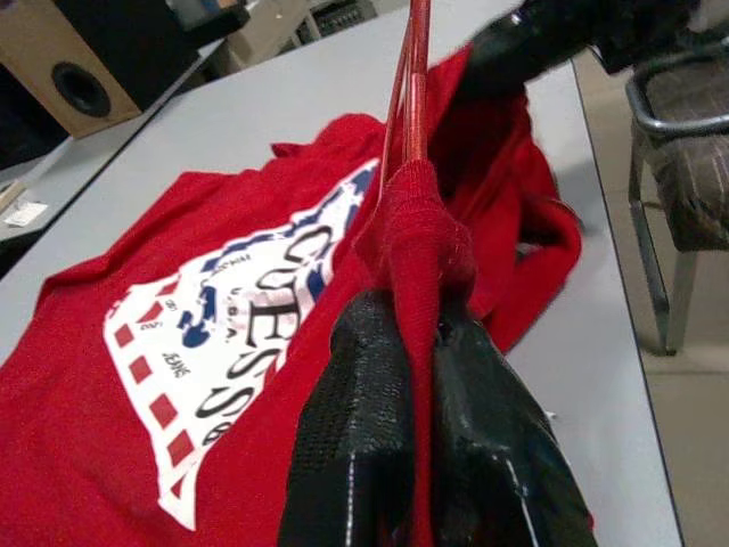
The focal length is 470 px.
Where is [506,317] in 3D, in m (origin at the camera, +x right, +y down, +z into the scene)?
(0.070, 0.021, 0.234)

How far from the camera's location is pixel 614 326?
0.220 meters

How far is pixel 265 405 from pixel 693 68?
933 mm

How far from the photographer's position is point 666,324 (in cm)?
87.1

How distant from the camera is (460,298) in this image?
0.084 m

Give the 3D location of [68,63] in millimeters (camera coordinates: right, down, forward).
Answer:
(-546, -390, 852)

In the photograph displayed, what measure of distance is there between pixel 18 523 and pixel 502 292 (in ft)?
0.927

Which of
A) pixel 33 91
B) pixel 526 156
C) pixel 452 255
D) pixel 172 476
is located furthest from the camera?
pixel 33 91

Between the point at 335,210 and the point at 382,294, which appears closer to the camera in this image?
the point at 382,294

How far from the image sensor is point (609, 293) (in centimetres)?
23.2

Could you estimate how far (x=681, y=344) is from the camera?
0.893 m

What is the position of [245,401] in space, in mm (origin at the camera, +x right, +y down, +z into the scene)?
(-63, 66, 242)

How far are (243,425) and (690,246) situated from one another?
27.05 inches

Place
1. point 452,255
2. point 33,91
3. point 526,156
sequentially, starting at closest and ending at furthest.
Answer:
point 452,255
point 526,156
point 33,91

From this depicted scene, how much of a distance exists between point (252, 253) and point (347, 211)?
73 millimetres

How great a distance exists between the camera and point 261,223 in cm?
34.6

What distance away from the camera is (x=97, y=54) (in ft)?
2.720

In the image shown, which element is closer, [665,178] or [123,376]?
[123,376]

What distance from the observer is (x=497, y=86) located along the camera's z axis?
0.236m

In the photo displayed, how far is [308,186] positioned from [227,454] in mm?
199

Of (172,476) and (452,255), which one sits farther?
(172,476)

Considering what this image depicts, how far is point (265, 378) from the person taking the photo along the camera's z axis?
244 millimetres

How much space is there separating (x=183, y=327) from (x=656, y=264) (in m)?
0.989
